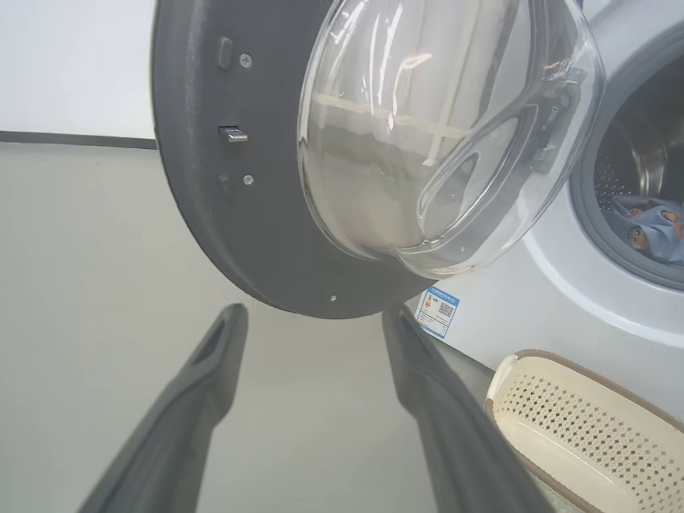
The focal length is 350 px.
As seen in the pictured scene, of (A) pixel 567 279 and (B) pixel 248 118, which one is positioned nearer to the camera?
(B) pixel 248 118

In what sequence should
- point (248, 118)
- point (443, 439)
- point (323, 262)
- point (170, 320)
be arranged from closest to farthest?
point (443, 439) < point (248, 118) < point (323, 262) < point (170, 320)

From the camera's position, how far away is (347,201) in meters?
0.290

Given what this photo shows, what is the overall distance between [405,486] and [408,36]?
55.1 centimetres

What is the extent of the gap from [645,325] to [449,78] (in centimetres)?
51.3

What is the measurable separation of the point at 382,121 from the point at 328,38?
64mm

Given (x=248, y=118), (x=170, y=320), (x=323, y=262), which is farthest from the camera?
(x=170, y=320)

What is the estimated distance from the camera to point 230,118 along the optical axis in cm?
22.3

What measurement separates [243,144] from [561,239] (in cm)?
51.7

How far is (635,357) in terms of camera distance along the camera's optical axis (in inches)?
20.73

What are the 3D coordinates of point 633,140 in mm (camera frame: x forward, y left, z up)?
(733, -605, 240)

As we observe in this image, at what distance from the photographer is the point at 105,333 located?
64.7cm

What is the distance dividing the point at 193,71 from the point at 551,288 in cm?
58.2

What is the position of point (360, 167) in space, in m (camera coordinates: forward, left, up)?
(0.270, -0.015, 0.068)

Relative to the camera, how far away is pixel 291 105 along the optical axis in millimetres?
244

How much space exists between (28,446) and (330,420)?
1.477 ft

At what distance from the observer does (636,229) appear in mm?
523

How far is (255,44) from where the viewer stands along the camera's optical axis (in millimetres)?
213

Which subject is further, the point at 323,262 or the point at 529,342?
the point at 529,342

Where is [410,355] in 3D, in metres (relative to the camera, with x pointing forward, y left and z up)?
(0.085, -0.017, -0.025)

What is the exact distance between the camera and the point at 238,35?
0.206 meters

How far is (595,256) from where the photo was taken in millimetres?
531
